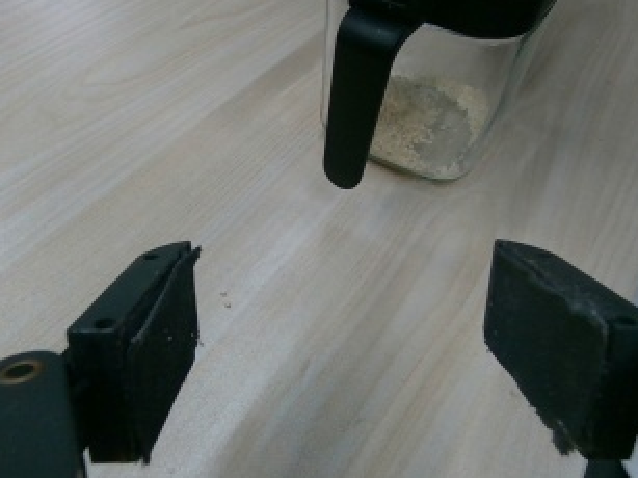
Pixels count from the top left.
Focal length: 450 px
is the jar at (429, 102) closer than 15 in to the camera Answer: Yes
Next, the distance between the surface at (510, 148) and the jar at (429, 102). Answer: Approx. 2.7 in
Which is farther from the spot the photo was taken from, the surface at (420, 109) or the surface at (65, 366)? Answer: The surface at (420, 109)
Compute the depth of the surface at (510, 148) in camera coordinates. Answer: Approx. 8.3 in
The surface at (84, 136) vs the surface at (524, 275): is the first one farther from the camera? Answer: Yes
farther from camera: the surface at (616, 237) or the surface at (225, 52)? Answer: The surface at (225, 52)
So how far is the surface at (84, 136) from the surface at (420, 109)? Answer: Approx. 5.9 in
